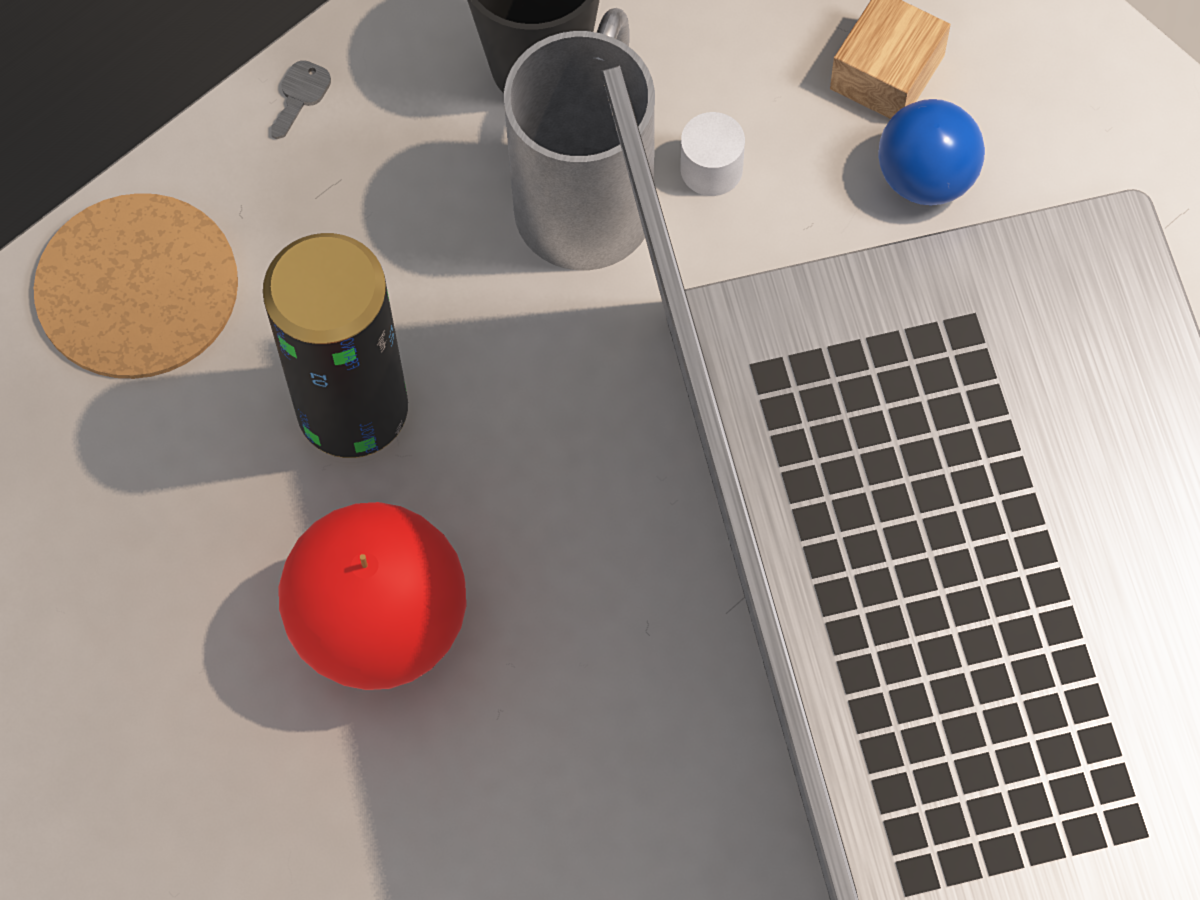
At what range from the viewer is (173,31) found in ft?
6.28

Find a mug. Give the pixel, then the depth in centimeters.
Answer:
(576,120), 132.5 centimeters

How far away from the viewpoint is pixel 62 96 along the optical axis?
1872 millimetres

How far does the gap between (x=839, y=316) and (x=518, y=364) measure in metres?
0.15

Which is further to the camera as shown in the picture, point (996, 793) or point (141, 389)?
point (141, 389)

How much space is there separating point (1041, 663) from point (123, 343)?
18.03 inches

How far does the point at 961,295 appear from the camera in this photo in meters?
1.31

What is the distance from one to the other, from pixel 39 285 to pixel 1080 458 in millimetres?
503

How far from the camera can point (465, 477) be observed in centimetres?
128.6

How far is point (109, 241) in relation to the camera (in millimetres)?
1333

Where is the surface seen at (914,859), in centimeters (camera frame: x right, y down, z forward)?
(13.7, 17.9, 119.8)

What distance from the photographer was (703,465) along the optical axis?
50.66 inches

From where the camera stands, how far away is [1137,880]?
1194 mm

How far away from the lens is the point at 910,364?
1293 mm

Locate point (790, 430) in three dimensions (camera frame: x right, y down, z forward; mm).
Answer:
(89, -9, 1280)

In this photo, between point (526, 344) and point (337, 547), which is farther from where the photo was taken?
point (526, 344)

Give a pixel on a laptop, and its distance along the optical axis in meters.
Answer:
[966, 542], 1.257 meters

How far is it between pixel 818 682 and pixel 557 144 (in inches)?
11.86
